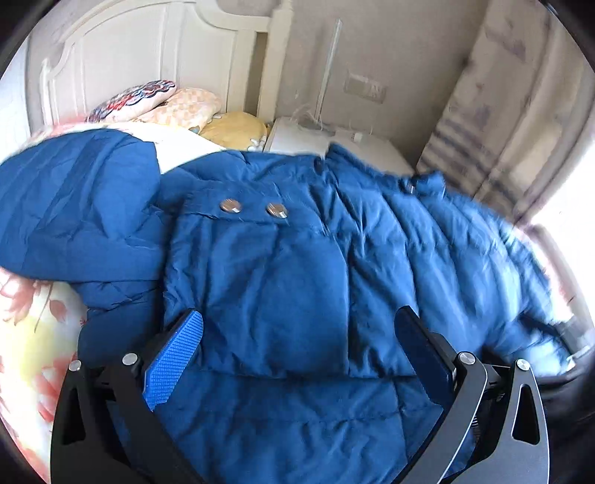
Query: Find the distance between the big blue quilted puffer jacket at (298, 261) and the camera. In inches, please. Format: JSON
Result: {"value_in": 4.8}
Query: Find the distance between the spot at pixel (314, 95) and the camera. In inches, please. Format: JSON
Result: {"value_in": 30.6}
Query: Find the distance between the spot at pixel (381, 366) and the camera. In inches, please. Format: JSON
Result: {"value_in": 4.0}
Query: Find the distance between the spot at pixel (263, 317) and the camera. In inches, please. Format: JSON
Result: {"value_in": 4.1}
Query: Find the distance between the spot at pixel (238, 94) and the camera. In inches, please. Format: JSON
Result: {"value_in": 29.5}
Query: Find the distance between the spot at pixel (326, 110) and the camera. In inches, please. Format: JSON
Result: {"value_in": 32.4}
